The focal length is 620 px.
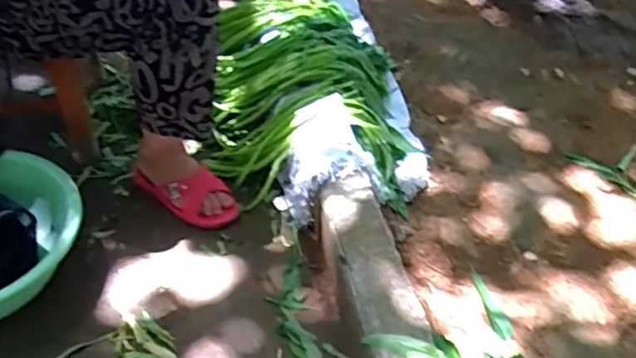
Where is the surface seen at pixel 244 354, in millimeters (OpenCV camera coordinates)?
(-113, 269, 947)

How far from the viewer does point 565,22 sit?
1589 millimetres

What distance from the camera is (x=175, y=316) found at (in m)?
0.98

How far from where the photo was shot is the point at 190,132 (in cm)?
104.5

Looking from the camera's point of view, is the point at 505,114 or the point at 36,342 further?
the point at 505,114

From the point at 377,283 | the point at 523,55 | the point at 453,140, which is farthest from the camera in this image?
the point at 523,55

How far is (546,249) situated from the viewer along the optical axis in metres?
1.11

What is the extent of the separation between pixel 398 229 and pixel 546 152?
0.43 metres

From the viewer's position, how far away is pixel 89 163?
1.22 m

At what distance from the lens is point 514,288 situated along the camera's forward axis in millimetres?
1035

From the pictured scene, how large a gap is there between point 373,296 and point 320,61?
533mm

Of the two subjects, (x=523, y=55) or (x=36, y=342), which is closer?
(x=36, y=342)

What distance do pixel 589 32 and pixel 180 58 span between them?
1094 mm

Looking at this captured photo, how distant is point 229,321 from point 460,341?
36.2 cm

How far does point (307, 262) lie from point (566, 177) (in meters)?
0.57

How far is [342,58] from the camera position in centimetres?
123.3

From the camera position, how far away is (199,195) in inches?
44.10

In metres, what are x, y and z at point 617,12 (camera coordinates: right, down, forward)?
(0.776, -0.430, 1.619)

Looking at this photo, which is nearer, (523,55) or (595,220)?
(595,220)

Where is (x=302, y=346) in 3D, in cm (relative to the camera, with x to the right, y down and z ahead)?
(-2.4, 25.7, 94.8)

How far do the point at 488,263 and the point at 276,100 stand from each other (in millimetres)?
511

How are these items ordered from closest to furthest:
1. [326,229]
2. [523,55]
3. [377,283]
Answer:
1. [377,283]
2. [326,229]
3. [523,55]

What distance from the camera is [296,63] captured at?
3.987 feet
